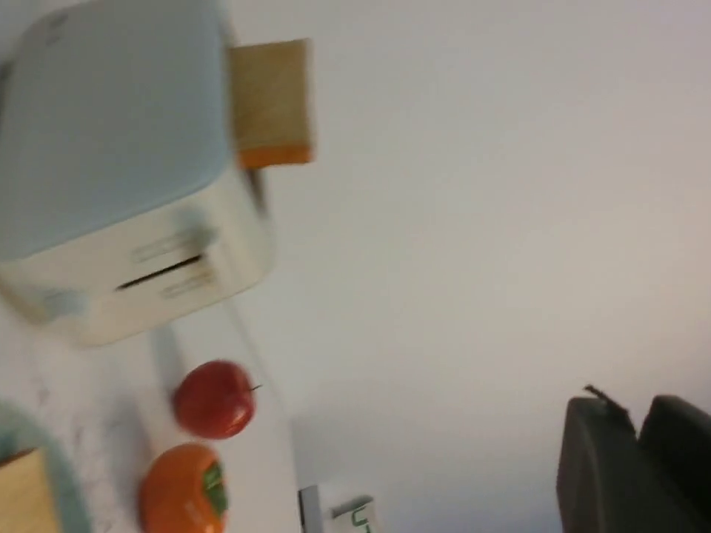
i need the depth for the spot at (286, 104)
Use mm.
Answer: approximately 485 mm
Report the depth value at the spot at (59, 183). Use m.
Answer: approximately 0.405 m
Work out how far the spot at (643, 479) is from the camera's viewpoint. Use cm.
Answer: approximately 8.4 cm
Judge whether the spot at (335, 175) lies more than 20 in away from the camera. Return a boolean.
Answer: true
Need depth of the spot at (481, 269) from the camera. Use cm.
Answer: approximately 102.5 cm
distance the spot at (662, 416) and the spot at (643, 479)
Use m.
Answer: approximately 0.028 m
